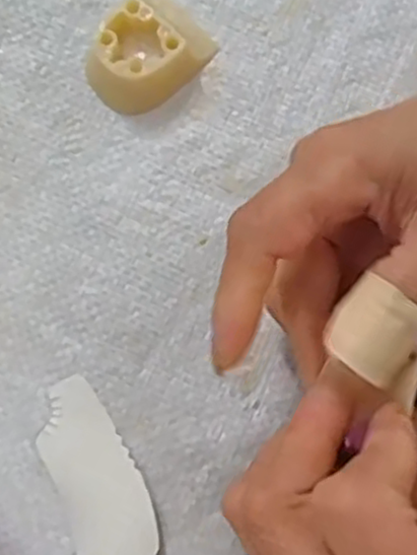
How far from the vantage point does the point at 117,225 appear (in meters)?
0.282

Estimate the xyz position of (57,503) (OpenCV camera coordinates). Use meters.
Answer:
(-0.053, 0.080, 0.265)

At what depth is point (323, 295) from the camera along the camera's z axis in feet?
0.745

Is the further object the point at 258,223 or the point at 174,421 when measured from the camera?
the point at 174,421

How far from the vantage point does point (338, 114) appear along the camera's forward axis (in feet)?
0.928

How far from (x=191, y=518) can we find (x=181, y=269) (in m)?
0.089

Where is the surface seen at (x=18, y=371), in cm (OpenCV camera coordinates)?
(-6.9, 3.4, 27.6)

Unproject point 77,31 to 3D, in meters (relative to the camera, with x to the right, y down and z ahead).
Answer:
(-0.052, -0.099, 0.296)

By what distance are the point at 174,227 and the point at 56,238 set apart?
0.045 meters

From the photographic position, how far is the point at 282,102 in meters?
0.284

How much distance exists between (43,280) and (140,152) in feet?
0.201

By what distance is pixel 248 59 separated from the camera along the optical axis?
28.8cm

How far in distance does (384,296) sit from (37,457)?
14.5cm

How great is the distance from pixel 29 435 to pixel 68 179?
0.319ft

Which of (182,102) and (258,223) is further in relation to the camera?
(182,102)

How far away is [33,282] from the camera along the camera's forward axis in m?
0.281

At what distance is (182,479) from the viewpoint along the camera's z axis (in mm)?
264

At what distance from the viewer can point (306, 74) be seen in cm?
28.6

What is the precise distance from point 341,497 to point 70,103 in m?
0.193

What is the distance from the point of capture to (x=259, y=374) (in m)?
0.268

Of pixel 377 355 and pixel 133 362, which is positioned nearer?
pixel 377 355
